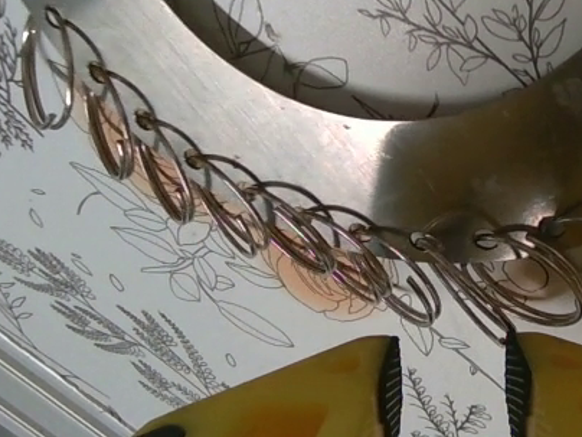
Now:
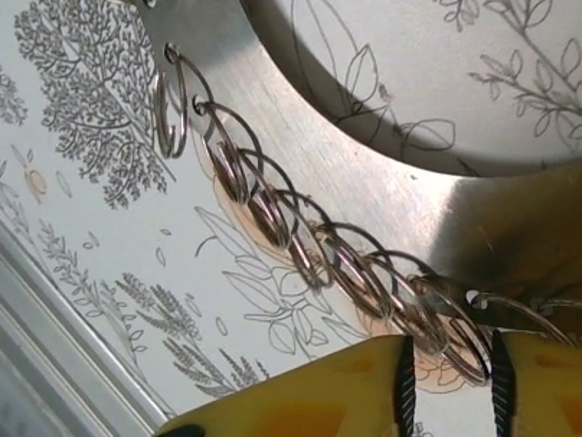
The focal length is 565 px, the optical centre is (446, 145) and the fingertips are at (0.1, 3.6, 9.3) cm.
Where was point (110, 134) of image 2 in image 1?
out of view
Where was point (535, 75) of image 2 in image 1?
[424, 10]
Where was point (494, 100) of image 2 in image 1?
[385, 35]
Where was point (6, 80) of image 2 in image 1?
out of view
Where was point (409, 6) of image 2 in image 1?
out of view
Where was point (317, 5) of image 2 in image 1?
out of view
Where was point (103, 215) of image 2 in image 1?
out of view
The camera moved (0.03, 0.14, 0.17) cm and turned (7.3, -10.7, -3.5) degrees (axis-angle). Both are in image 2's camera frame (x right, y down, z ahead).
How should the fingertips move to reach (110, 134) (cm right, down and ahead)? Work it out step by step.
Match in image 1: out of view, so can't triangulate
Estimated depth: about 14.1 cm
Right of the camera = (x - centre x) * depth / focal length = (110 - 446) * 14.1 / 565 = -8.4 cm
Down from the camera = (y - centre y) * depth / focal length = (134 - 145) * 14.1 / 565 = -0.3 cm
Offset = (right, down, depth) - fingertips = (-8.4, -0.3, 14.1) - (0.1, 3.6, 9.3) = (-8.5, -3.9, 4.8) cm
Between the fingers? no
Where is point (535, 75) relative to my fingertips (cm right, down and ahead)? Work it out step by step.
Match in image 1: (424, 10)
Lens distortion: small
Without the rotation = (424, 10) rotated by (-7.3, 10.7, 3.5) degrees = (536, 85)
Shift in y = 85 - 75 = 10 px
Pixels from centre = 85 - 145 = -60 px
Depth = (focal length * move down - pixels from centre * move ahead) / shift = (565 * 0.14 - (-60) * 0.17) / 10 = (79.1 - (-10.2)) / 10 = 89.3 / 10 = 8.9 cm
Right of the camera = (x - centre x) * depth / focal length = (535 - 446) * 8.9 / 565 = 1.4 cm
Down from the camera = (y - centre y) * depth / focal length = (75 - 145) * 8.9 / 565 = -1.1 cm
Offset = (right, down, depth) - fingertips = (1.4, -1.1, 8.9) - (0.1, 3.6, 9.3) = (1.3, -4.7, -0.4) cm
Between the fingers? no
